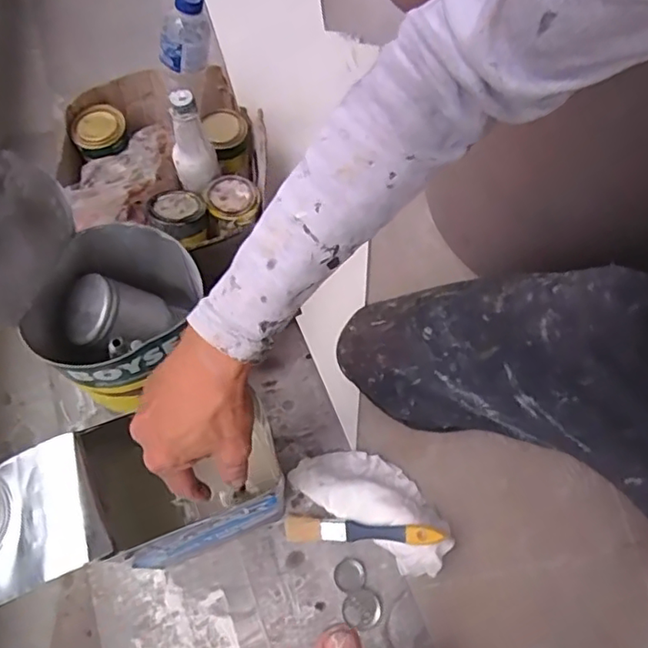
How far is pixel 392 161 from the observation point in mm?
343

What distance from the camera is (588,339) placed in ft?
1.622

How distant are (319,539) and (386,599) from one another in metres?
0.097

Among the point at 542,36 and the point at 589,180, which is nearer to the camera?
the point at 542,36

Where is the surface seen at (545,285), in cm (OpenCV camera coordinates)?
(21.2, -3.7, 55.4)

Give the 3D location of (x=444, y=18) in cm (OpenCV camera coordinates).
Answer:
(6.7, -17.0, 32.0)

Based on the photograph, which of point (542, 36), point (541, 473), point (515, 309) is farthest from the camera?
point (541, 473)

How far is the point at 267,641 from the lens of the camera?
2.025ft

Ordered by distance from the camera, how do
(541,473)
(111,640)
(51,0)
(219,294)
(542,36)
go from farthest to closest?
(51,0)
(541,473)
(111,640)
(219,294)
(542,36)

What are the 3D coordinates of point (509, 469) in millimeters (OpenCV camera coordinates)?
(218, 171, 677)

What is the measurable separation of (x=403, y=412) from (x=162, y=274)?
324mm

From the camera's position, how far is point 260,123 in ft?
2.458

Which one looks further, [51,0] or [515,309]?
[51,0]

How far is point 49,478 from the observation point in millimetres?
443

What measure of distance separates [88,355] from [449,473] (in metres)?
0.431

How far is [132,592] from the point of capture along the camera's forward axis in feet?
2.053

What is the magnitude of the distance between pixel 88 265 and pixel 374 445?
392mm

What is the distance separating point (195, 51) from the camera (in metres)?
0.696

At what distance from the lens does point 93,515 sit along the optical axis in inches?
17.29

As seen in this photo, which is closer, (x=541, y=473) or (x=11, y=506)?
(x=11, y=506)

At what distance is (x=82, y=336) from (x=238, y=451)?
11.60 inches

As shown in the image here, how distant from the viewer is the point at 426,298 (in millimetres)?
614

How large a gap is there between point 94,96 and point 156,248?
287 mm
